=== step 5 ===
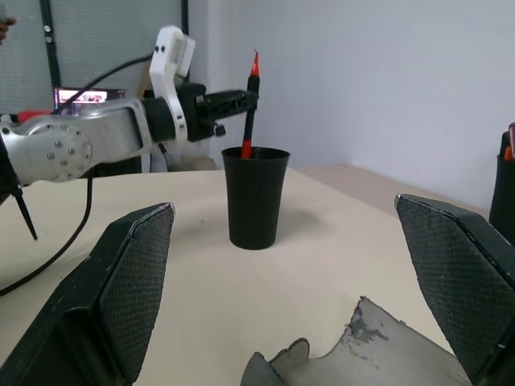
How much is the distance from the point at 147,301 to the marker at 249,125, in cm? 33.1 centimeters
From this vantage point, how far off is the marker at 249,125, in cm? 38.9 centimeters
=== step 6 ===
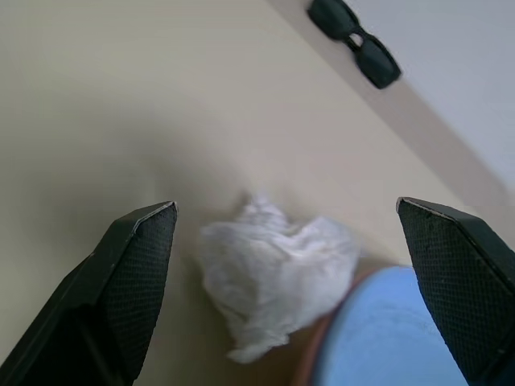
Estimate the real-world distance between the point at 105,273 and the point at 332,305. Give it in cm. 9.6 centimeters
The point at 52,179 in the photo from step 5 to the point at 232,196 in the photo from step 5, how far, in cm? 17.8 centimeters
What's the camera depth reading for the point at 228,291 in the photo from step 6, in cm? 11.6 centimeters
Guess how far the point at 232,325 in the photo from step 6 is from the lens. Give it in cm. 11.3 centimeters
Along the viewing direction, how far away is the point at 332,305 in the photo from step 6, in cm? 13.0 centimeters
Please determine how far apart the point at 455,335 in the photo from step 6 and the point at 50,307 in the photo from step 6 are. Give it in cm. 8.5 centimeters
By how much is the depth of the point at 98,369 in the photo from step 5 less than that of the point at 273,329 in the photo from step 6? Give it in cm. 5.1 centimeters
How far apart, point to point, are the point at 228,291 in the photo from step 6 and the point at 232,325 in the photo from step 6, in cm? 1.2 centimeters
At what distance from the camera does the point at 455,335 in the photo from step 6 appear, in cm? 7.3 centimeters
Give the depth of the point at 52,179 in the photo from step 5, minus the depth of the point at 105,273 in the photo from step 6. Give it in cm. 23.0 centimeters
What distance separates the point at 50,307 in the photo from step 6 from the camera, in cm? 5.7 centimeters
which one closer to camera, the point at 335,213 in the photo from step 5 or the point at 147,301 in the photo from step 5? the point at 147,301 in the photo from step 5
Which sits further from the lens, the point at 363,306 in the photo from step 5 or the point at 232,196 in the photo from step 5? the point at 232,196 in the photo from step 5
